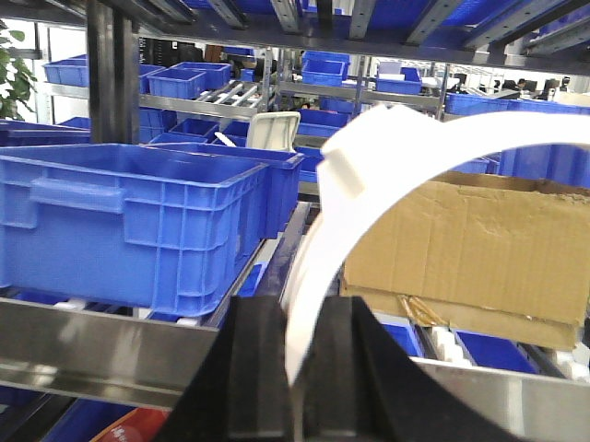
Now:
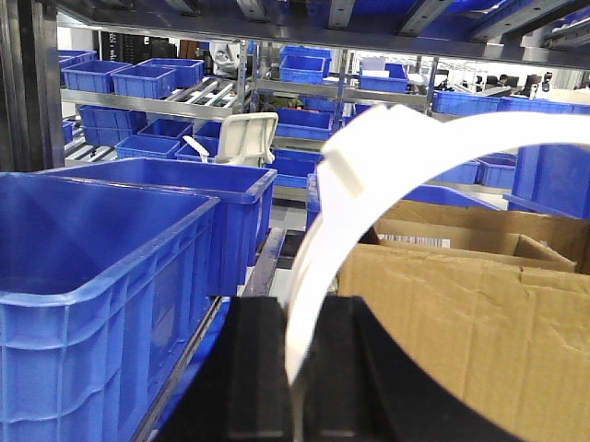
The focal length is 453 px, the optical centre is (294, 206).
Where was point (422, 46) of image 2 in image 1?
[424, 54]
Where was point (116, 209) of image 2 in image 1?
[192, 172]
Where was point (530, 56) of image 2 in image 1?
[510, 62]
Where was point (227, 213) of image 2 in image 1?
[272, 175]
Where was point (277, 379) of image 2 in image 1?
on the gripper
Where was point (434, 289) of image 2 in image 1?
hidden
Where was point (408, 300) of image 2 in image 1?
hidden
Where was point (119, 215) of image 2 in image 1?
[194, 176]
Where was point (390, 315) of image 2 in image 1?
hidden
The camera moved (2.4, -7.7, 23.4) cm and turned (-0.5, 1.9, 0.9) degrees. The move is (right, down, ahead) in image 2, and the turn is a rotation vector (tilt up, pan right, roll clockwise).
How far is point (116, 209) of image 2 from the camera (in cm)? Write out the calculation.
Match in image 1: (192, 172)
Lens distortion: small
With the camera's turn undone = (192, 172) rotated by (0.5, -1.9, -0.9) degrees = (175, 169)
Shift in x = 175 - 116 = 59 px
Pixels from centre = 175 - 294 = -119 px
Depth = (focal length · move right - pixels from centre · move ahead) / shift = (453 · 2.4 - (-119) · 23.4) / 59 = (1087.2 - (-2784.6)) / 59 = 3871.8 / 59 = 65.6 cm
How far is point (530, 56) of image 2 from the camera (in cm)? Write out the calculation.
Match in image 1: (510, 62)
Lens distortion: small
With the camera's turn undone = (510, 62) rotated by (0.5, -1.9, -0.9) degrees = (490, 57)
Shift in x = 490 - 530 = -40 px
Pixels from centre = 490 - 294 = 196 px
Depth = (focal length · move right - pixels from centre · move ahead) / shift = (453 · 2.4 - 196 · 23.4) / (-40) = (1087.2 - 4586.4) / (-40) = -3499.2 / (-40) = 87.5 cm
